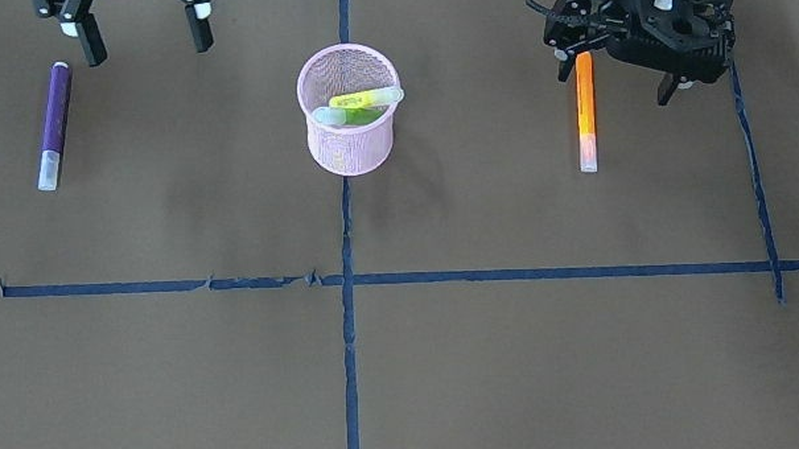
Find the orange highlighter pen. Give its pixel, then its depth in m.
(584, 61), 0.930 m
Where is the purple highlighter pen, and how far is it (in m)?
(57, 108), 0.882 m
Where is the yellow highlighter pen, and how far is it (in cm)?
(362, 99), 83.4 cm
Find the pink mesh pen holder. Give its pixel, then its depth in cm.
(332, 71), 85.9 cm
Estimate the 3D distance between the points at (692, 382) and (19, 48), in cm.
72.4
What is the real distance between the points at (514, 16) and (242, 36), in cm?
28.3
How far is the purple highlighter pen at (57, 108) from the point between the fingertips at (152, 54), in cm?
21.7
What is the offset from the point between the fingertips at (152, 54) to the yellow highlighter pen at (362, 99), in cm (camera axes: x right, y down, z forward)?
15.9, 2.6, 11.6
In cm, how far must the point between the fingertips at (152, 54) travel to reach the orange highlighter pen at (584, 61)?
43.6
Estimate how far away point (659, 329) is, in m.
0.830
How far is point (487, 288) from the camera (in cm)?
83.6
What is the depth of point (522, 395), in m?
0.799
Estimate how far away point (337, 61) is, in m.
0.854
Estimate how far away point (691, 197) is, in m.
0.884
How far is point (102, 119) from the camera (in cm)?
88.9
